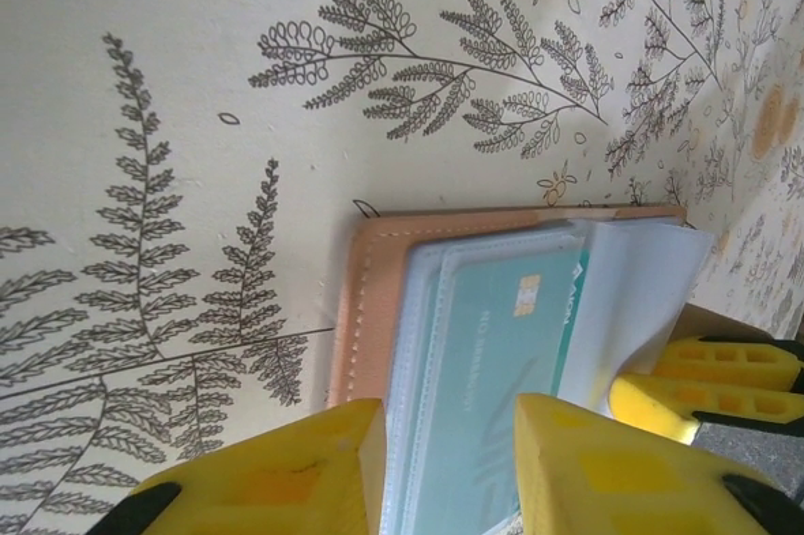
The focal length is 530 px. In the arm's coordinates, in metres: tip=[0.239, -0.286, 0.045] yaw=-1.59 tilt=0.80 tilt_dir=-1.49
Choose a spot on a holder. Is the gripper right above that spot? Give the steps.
Holder: pixel (361, 309)
Where the gripper would land: (355, 358)
Error right in the picture ≈ 0.003 m
Error up in the picture ≈ 0.011 m
Picture right, in the arm's axes = (cos(yaw), sin(yaw)) = (cos(-1.59), sin(-1.59)) = (-0.019, -1.000)
Picture up, in the arm's axes = (-sin(yaw), cos(yaw)) = (1.000, -0.019)
Move = error right × picture right + error up × picture up = 0.003 × (-0.019, -1.000) + 0.011 × (1.000, -0.019) = (0.011, -0.003) m
Goal = tip + move = (0.239, -0.286) + (0.011, -0.003) = (0.250, -0.289) m
Distance to move = √(0.011² + (-0.003)²) = 0.011 m
Lined up (within 0.02 m)? 0.011 < 0.02, so yes
